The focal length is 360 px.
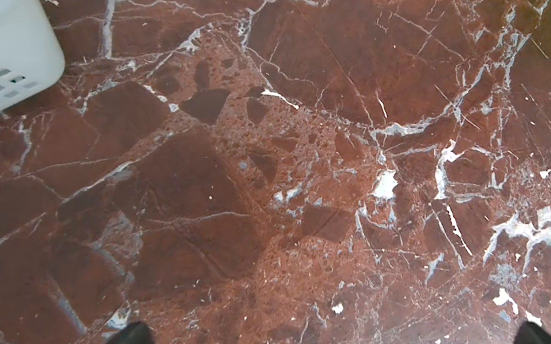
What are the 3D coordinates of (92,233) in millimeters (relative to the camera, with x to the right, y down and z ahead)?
(-104, 32, 238)

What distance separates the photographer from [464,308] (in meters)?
0.222

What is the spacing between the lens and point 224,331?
225mm

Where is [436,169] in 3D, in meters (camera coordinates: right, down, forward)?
(0.113, -0.001, 0.239)

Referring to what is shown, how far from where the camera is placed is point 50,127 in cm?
25.2

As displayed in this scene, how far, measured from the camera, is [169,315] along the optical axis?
22.8 centimetres

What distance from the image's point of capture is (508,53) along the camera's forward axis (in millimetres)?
255

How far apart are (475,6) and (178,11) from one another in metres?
0.230

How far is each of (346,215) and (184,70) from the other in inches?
5.63

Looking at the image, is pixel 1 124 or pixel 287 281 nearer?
pixel 287 281

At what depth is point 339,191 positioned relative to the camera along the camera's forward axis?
0.239 meters

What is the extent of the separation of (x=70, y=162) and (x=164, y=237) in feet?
0.240

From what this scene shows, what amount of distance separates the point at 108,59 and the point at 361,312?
0.226 m

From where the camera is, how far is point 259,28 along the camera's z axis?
26.3 cm

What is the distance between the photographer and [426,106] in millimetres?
249

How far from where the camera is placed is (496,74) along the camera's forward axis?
0.827ft

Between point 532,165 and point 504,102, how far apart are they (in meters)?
0.048

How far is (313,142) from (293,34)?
0.079m

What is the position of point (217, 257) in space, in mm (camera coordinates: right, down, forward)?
(-32, 47, 233)

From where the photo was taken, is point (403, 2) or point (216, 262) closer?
point (216, 262)
